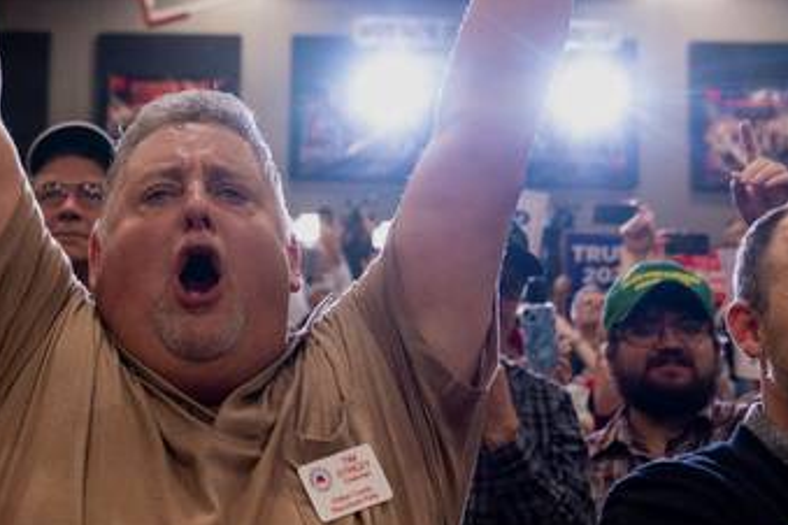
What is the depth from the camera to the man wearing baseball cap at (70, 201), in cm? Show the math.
Edges: (103, 129), (73, 269)
True span across the line of sight ~ 31.7 cm
Span in the image = sqrt((103 - 73)**2 + (269 - 129)**2) = 143 px
Focal length ~ 1290 px
Distance = focal length * true span / span in the image = 1290 * 31.7 / 143 = 286.0 cm
